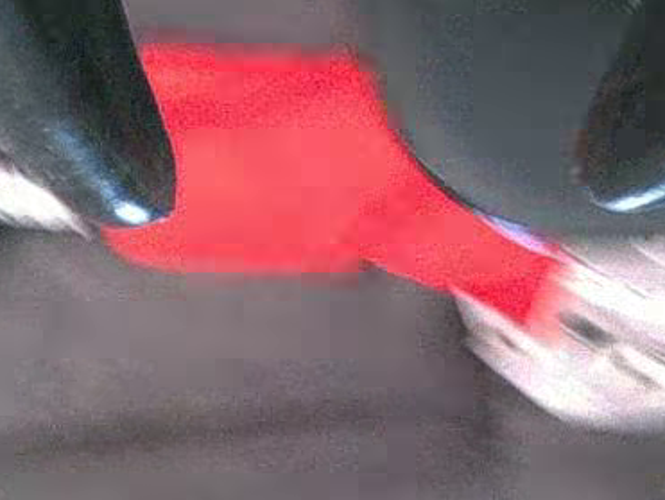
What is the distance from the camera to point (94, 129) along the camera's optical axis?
75 millimetres

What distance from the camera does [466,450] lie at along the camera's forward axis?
87.9cm

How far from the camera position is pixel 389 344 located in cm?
90.6

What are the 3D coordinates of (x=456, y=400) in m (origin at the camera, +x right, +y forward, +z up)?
(0.156, 0.894, -0.189)

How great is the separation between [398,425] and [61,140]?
0.850 metres

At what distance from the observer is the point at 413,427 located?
0.887 meters

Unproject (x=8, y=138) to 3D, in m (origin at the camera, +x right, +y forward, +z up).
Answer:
(-0.034, 0.074, 0.012)

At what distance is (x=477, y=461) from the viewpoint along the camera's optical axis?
877 millimetres

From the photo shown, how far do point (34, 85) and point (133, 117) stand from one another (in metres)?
0.020

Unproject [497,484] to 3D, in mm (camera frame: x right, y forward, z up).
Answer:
(202, 867, -286)

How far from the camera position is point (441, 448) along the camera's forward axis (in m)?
0.889

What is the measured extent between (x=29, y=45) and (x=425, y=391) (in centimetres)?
86.9

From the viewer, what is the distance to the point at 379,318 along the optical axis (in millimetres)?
903

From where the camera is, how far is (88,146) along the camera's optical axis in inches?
3.00

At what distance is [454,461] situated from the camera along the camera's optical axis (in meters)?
0.886
